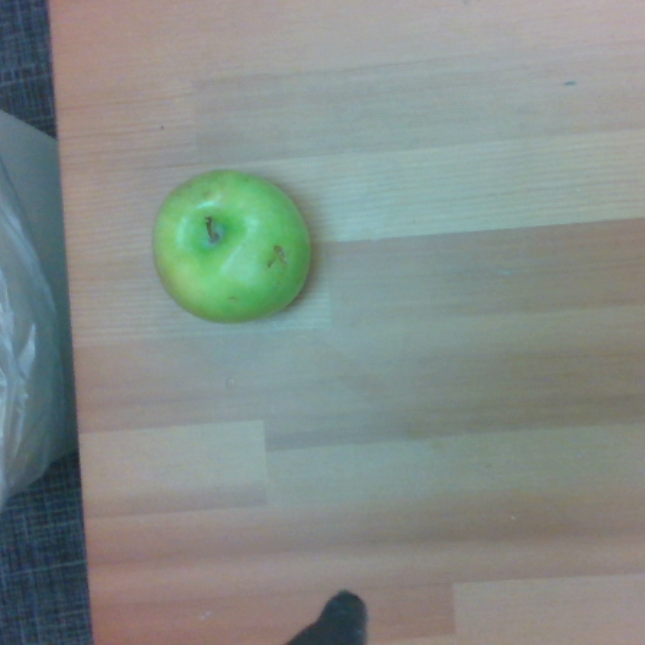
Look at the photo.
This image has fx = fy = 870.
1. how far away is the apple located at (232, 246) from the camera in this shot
361 mm.
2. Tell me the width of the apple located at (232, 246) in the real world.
65 mm.
